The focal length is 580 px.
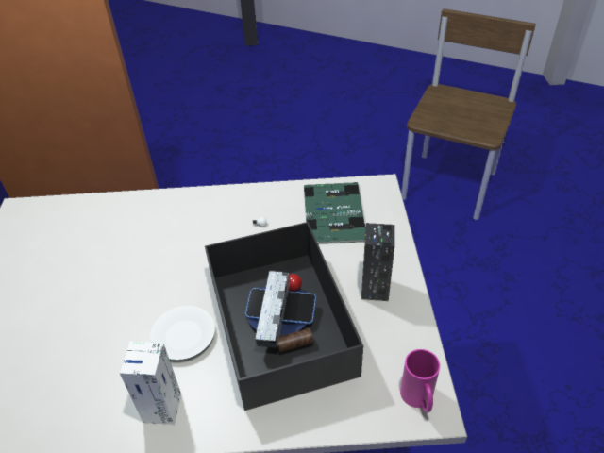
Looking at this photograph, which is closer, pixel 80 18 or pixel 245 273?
pixel 245 273

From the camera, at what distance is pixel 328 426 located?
118.2 centimetres

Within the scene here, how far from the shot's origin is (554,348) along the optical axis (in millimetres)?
2365

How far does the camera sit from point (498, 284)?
261.0 centimetres

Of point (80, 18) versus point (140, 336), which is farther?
point (80, 18)

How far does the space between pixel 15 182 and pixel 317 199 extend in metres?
1.325

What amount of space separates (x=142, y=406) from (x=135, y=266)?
0.456 m

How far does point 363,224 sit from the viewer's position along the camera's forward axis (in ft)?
5.180

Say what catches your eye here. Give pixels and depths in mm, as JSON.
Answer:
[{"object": "plate", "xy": [183, 331], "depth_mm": 1353}, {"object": "mug", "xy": [417, 386], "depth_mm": 1146}, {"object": "box", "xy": [377, 260], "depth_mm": 1304}, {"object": "book", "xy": [335, 212], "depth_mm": 1614}]

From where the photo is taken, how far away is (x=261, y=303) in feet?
4.483

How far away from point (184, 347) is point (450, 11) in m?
2.088

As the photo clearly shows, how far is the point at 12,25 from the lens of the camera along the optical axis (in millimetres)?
1834

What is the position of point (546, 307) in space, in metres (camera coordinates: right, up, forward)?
(1.061, -0.350, 2.513)

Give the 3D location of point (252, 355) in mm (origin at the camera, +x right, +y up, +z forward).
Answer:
(-111, -289, 1303)

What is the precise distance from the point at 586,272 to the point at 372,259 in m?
1.766

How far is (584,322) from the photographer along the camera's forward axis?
245.1 cm

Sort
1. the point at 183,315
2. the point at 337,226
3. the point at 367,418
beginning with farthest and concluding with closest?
the point at 337,226 → the point at 183,315 → the point at 367,418

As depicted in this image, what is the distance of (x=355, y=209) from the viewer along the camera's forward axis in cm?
162.2
